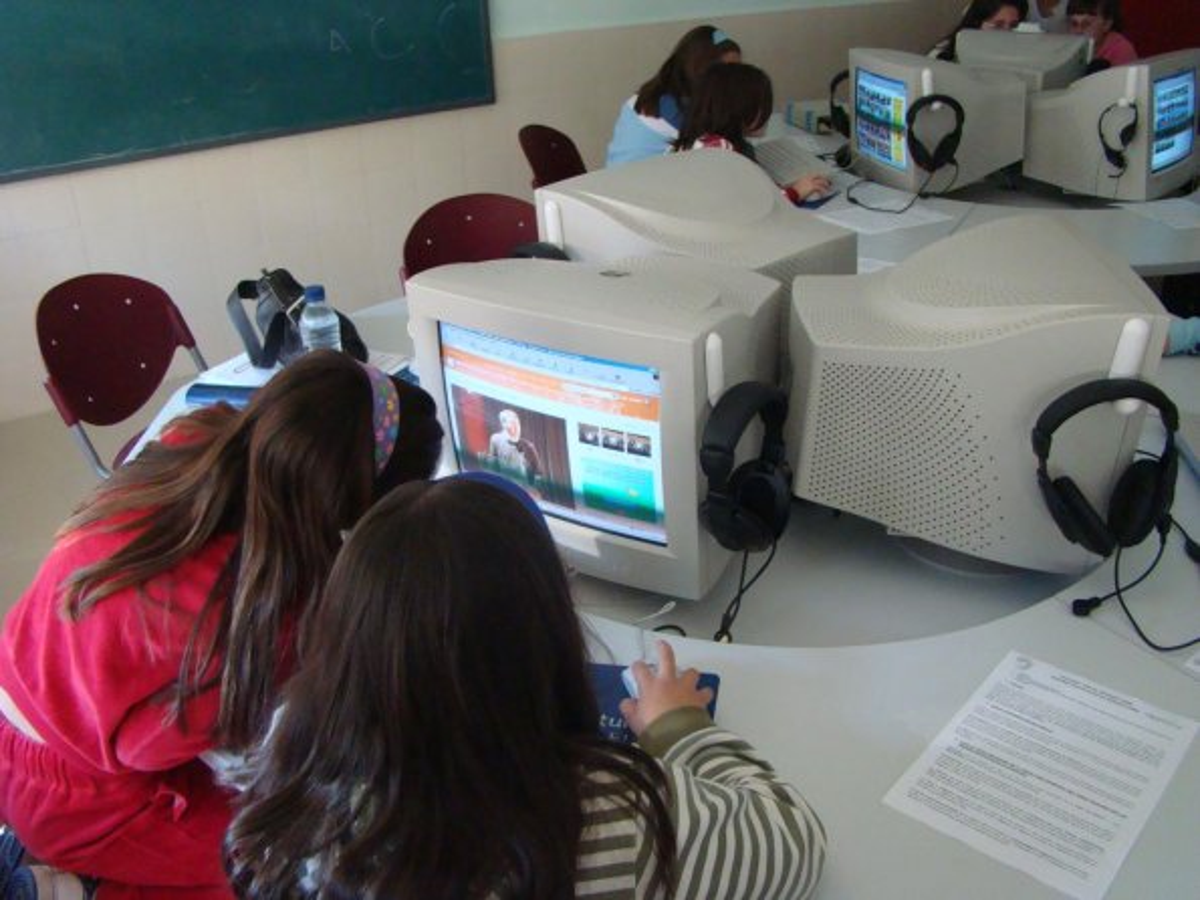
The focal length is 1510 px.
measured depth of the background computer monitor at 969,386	1.46 meters
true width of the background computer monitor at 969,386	0.40 meters
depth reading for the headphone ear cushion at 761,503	1.50 meters
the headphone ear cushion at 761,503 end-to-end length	0.09 meters
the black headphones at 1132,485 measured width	0.17 meters
